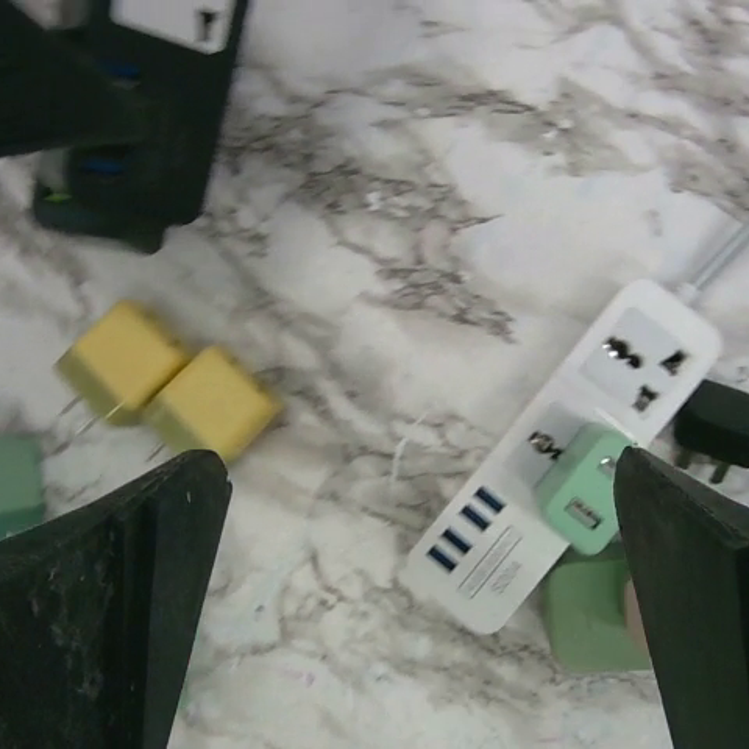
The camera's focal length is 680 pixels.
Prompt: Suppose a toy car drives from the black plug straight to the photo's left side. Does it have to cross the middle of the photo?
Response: yes

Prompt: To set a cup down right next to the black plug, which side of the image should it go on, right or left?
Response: right

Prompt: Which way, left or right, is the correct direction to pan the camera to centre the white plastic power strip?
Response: right

